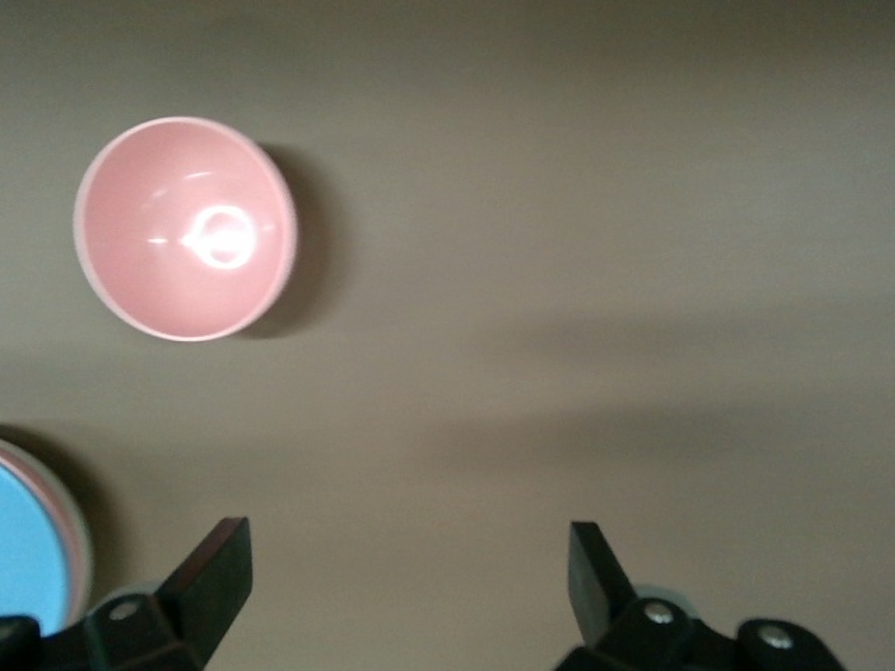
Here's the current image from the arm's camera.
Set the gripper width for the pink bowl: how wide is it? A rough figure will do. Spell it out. five inches
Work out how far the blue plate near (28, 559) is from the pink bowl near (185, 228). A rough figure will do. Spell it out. eleven inches
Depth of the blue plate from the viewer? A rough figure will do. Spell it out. sixteen inches
